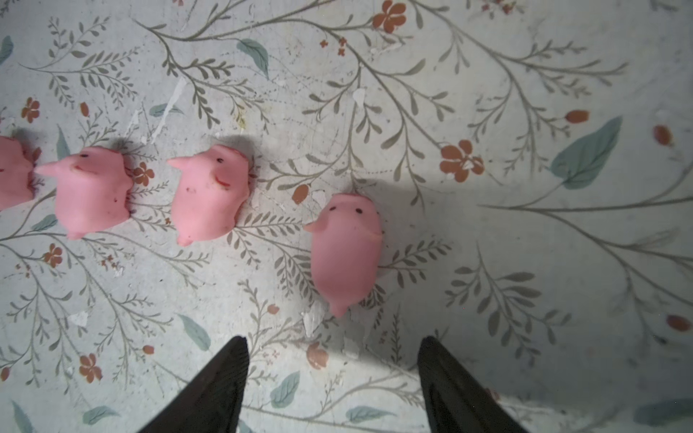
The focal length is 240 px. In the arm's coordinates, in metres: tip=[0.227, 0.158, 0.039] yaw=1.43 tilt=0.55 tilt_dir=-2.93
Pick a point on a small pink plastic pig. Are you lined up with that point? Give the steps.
Small pink plastic pig: pixel (213, 191)
Going straight down, the gripper lands at: (343, 318)
Error right in the picture ≈ -0.057 m
Error up in the picture ≈ 0.060 m
Picture right, in the arm's axes = (cos(yaw), sin(yaw)) = (cos(1.43), sin(1.43)) = (0.140, 0.990)
Picture up, in the arm's axes = (-sin(yaw), cos(yaw)) = (-0.990, 0.140)
Move = error right * picture right + error up * picture up = -0.057 * (0.140, 0.990) + 0.060 * (-0.990, 0.140) = (-0.067, -0.048) m
Target = tip + move = (0.227, 0.158) + (-0.067, -0.048) = (0.160, 0.110) m
Distance to move = sqrt((-0.067)^2 + (-0.048)^2) = 0.082 m
Lined up (within 0.02 m)? 0.082 >= 0.02, so no
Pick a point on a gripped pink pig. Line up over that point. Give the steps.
Gripped pink pig: pixel (95, 184)
Going straight down, the gripper lands at: (343, 318)
Error right in the picture ≈ -0.132 m
Error up in the picture ≈ 0.066 m
Picture right, in the arm's axes = (cos(yaw), sin(yaw)) = (cos(1.43), sin(1.43)) = (0.140, 0.990)
Picture up, in the arm's axes = (-sin(yaw), cos(yaw)) = (-0.990, 0.140)
Move = error right * picture right + error up * picture up = -0.132 * (0.140, 0.990) + 0.066 * (-0.990, 0.140) = (-0.084, -0.121) m
Target = tip + move = (0.227, 0.158) + (-0.084, -0.121) = (0.143, 0.037) m
Distance to move = sqrt((-0.084)^2 + (-0.121)^2) = 0.147 m
Lined up before the move (within 0.02 m)? 0.147 >= 0.02, so no
